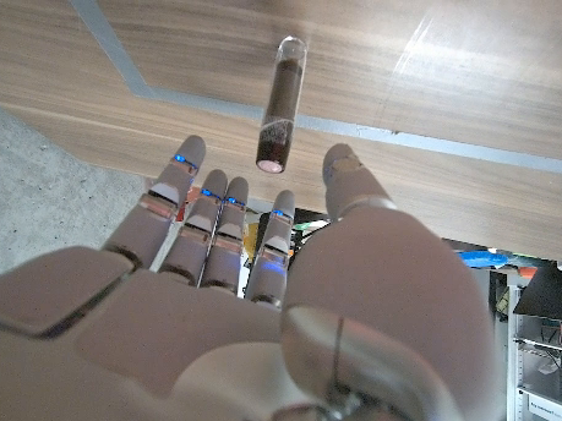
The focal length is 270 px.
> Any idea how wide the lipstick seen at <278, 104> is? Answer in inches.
0.7 in
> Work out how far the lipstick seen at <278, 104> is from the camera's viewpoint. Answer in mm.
154 mm
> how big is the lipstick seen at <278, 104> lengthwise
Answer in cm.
8.0 cm
